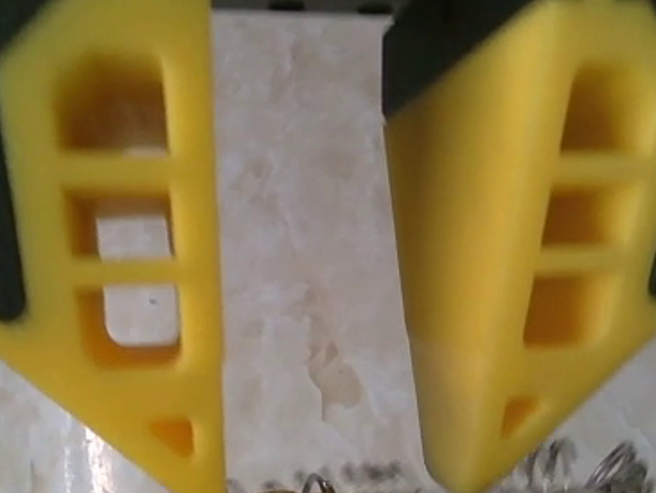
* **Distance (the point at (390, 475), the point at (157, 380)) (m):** 0.336
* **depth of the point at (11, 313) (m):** 0.072
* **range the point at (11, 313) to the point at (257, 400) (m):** 0.354
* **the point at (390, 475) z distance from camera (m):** 0.391
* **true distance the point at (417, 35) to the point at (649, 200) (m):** 0.046
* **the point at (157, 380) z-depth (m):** 0.078
